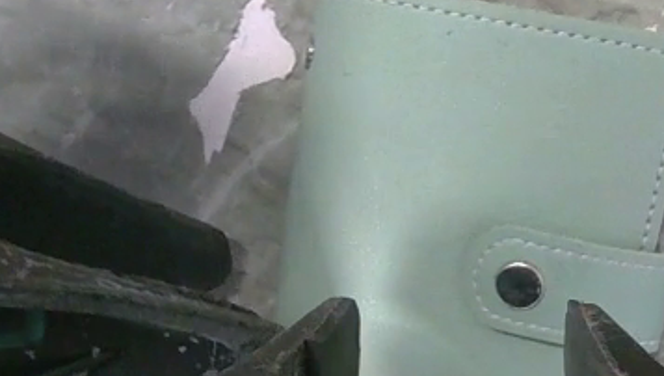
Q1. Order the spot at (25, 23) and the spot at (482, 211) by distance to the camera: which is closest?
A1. the spot at (482, 211)

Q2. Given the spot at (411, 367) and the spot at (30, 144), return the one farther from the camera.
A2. the spot at (30, 144)

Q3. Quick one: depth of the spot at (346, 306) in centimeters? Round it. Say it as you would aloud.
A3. sixteen centimetres

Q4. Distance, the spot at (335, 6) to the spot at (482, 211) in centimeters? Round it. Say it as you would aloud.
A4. five centimetres

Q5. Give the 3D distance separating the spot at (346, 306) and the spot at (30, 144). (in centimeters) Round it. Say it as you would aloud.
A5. nine centimetres

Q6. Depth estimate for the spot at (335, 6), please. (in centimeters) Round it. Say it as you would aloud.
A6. eighteen centimetres

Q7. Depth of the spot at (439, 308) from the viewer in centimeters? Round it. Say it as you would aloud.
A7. seventeen centimetres

